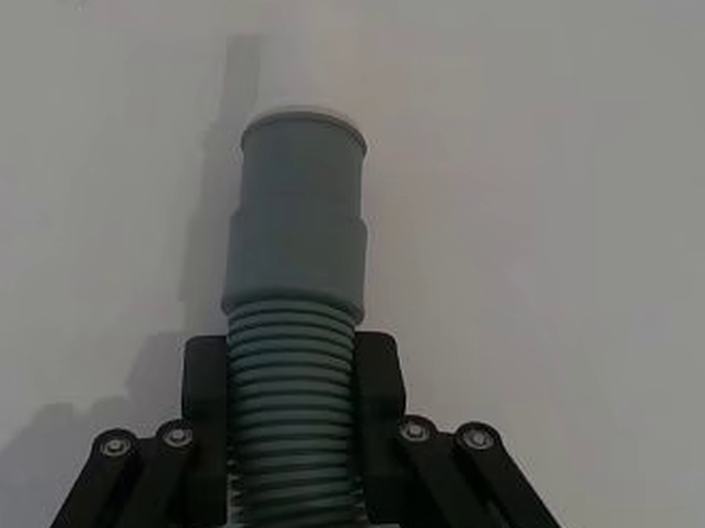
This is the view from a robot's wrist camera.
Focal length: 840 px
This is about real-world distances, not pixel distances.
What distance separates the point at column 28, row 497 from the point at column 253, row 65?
Best guess: 4.3 inches.

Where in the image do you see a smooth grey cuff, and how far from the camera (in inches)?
column 302, row 193, 6.6 inches

